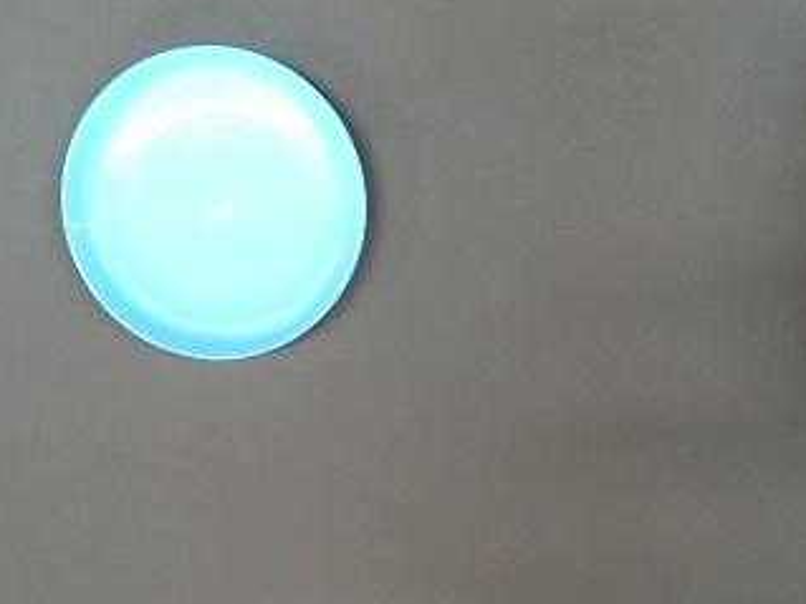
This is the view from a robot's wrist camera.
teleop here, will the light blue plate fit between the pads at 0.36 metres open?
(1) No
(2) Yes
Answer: 2
